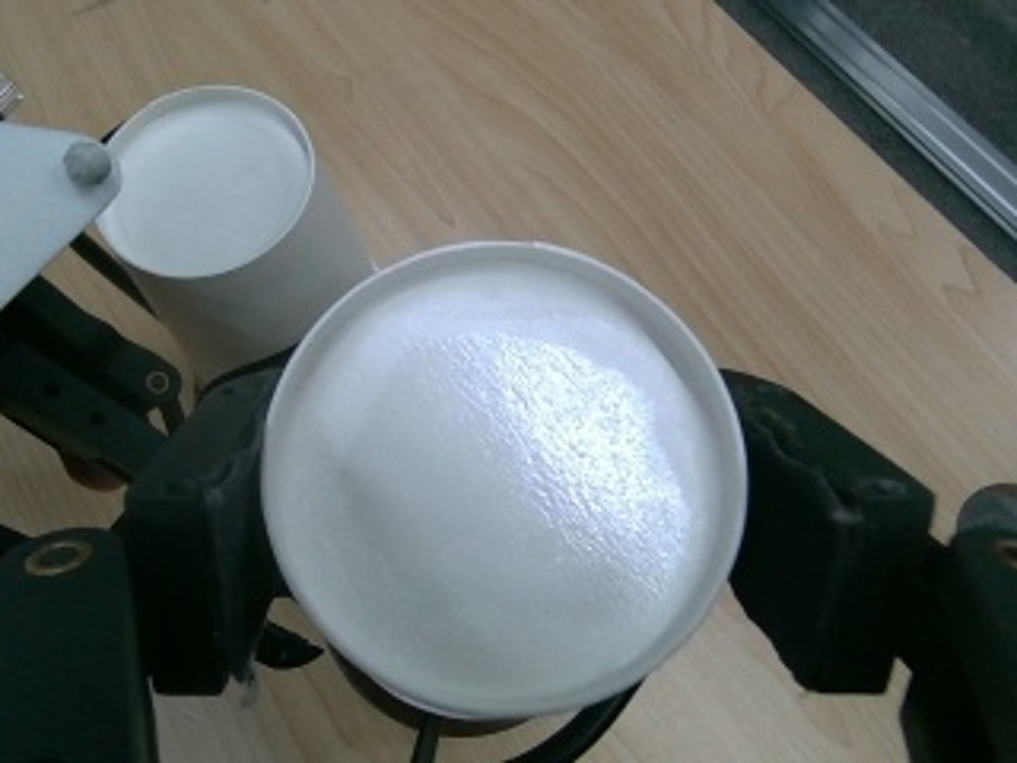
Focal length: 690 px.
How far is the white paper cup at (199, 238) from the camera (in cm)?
16.2
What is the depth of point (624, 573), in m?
0.076
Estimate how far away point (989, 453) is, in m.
0.281
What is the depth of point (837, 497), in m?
0.069
